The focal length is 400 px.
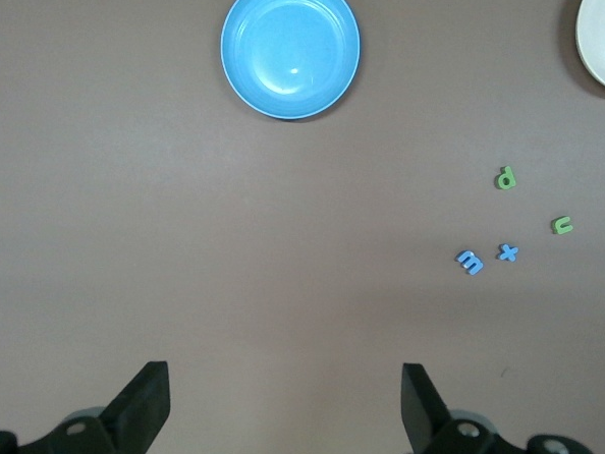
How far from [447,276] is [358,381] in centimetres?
22.4

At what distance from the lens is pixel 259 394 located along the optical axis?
0.646 meters

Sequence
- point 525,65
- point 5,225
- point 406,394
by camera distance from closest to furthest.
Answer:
point 406,394
point 525,65
point 5,225

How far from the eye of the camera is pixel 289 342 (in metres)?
0.635

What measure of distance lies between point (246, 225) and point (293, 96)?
208 mm

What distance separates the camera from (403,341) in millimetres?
628

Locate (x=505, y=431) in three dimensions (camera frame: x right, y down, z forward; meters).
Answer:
(0.338, 0.340, 0.636)

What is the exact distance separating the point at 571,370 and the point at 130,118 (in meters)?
0.805

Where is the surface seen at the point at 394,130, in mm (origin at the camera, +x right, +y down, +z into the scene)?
(139, -145, 597)

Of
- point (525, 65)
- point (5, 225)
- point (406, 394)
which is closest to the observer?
point (406, 394)

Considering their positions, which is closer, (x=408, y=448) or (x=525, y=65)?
(x=525, y=65)

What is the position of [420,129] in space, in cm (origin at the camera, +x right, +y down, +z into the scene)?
(17.8, -14.7, 59.5)

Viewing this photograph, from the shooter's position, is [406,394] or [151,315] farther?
[151,315]

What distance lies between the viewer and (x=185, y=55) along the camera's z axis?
59.8 centimetres

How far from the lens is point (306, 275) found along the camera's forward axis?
2.045 feet

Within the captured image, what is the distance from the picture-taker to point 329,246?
2.026ft

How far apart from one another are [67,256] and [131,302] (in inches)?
4.97

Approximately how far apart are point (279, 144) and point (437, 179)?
9.73 inches

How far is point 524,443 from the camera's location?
63.6 centimetres

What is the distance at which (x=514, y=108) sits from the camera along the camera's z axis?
0.586m

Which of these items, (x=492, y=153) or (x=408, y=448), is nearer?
(x=492, y=153)

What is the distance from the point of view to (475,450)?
0.309ft

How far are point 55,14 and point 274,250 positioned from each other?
0.481m
